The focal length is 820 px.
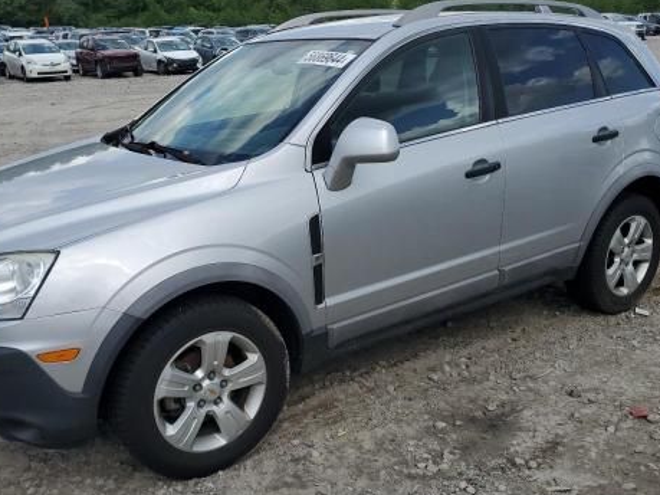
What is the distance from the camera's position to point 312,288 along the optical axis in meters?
3.50

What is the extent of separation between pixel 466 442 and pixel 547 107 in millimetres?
1869

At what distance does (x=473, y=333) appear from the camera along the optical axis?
483 centimetres

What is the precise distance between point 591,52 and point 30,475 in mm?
3721

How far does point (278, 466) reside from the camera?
11.3 feet

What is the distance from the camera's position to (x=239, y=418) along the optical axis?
336cm

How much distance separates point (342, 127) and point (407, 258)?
2.23 feet

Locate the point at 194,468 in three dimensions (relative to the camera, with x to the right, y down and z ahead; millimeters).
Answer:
(-543, 887, 3277)

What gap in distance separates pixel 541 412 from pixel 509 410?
0.14 meters

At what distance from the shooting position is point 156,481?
11.0ft

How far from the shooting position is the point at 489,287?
4267 millimetres

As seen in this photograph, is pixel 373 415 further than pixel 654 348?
No

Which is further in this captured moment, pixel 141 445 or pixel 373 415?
pixel 373 415

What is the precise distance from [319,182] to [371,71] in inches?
24.5

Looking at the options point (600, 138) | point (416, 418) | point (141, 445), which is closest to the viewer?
point (141, 445)

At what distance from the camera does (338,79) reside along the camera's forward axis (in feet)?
12.1

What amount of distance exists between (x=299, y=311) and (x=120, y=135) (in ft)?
5.24

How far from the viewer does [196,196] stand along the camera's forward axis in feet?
10.7

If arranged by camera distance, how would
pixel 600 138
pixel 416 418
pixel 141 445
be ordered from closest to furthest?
1. pixel 141 445
2. pixel 416 418
3. pixel 600 138

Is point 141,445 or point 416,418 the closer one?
point 141,445

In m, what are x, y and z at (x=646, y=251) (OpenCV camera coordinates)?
(1.93, 0.02, 5.09)

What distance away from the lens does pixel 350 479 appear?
3.35 meters

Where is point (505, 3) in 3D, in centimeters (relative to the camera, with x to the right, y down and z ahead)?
(96, -133, 455)
